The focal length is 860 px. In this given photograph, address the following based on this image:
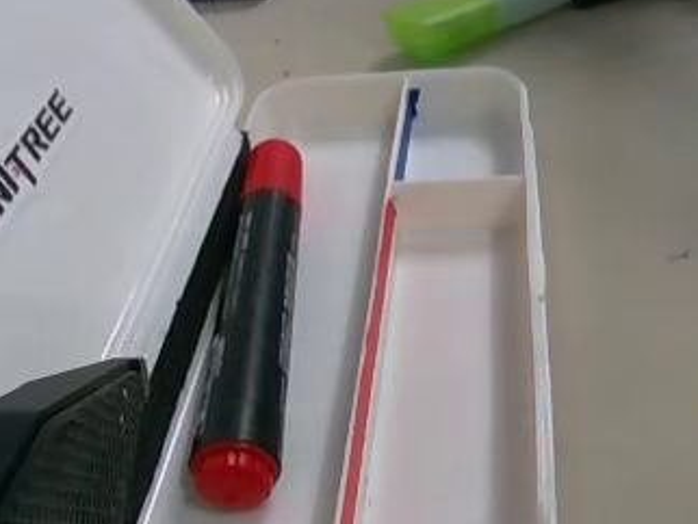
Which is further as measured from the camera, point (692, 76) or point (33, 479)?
point (692, 76)

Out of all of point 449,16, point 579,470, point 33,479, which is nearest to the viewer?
point 33,479

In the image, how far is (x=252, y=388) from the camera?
183 mm

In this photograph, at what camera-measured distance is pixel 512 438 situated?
0.18m

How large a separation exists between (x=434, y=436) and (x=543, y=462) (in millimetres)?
31

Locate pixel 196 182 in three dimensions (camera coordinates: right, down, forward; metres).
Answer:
(-0.041, -0.021, 0.235)

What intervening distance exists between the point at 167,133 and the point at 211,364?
0.232 ft

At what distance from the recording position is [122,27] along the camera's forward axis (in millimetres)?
235

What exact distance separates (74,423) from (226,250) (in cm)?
15.3

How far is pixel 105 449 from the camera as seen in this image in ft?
0.29

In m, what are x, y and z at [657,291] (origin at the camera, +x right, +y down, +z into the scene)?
(0.077, 0.007, 0.210)

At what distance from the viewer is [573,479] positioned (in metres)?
0.17

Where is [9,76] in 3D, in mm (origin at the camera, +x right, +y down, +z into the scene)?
(-74, -40, 194)

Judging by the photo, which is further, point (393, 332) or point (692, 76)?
point (692, 76)

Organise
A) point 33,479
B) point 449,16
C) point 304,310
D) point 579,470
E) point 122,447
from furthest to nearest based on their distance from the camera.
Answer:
point 449,16
point 304,310
point 579,470
point 122,447
point 33,479

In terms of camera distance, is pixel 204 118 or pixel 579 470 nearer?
pixel 579 470

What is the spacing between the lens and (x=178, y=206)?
0.743 feet

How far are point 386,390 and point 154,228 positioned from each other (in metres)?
0.07

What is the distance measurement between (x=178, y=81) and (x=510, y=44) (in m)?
0.13

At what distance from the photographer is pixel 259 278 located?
21.0 cm

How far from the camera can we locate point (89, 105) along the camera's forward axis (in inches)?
8.36

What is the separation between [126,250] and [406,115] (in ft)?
0.34

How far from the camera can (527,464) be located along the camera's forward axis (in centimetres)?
17.4
